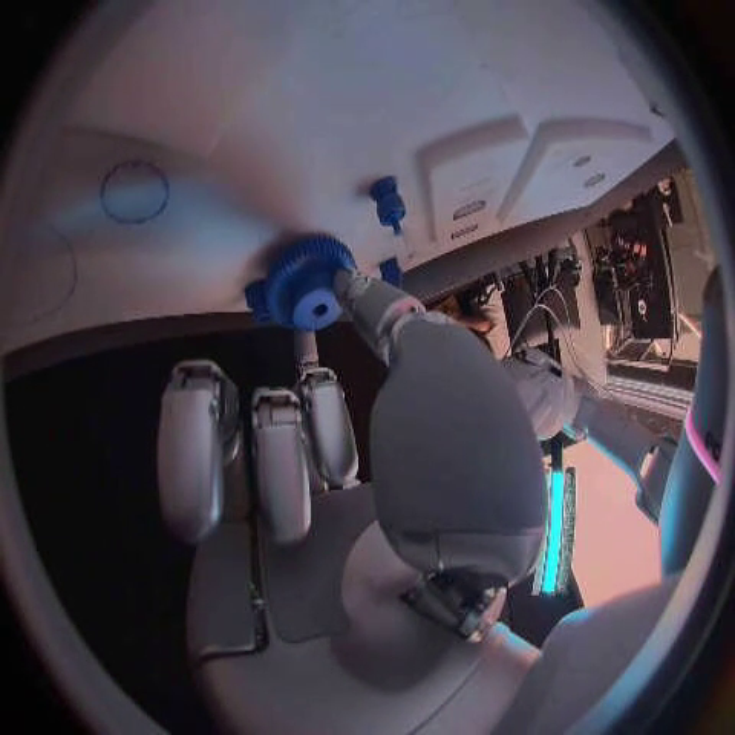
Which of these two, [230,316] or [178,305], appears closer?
[178,305]

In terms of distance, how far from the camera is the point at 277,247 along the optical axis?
0.338ft

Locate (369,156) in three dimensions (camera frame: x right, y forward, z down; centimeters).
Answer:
(0.3, 6.6, -6.7)

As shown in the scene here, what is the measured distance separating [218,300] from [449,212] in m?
0.167

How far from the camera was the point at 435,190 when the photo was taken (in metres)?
0.089

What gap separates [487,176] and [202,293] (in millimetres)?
177

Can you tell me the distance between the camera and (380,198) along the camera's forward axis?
87mm

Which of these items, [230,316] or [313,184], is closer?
[313,184]

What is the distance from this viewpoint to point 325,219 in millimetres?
98

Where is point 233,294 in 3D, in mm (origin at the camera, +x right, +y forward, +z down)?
(-93, 129, -42)

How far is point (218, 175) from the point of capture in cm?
4.5

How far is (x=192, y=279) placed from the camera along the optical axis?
8.7 cm

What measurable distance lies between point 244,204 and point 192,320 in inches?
5.18

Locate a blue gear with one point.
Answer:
(307, 282)

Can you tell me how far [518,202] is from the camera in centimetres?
11.2

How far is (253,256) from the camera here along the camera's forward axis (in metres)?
0.101

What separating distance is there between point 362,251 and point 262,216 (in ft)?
0.303

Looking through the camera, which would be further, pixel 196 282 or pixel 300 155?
pixel 196 282
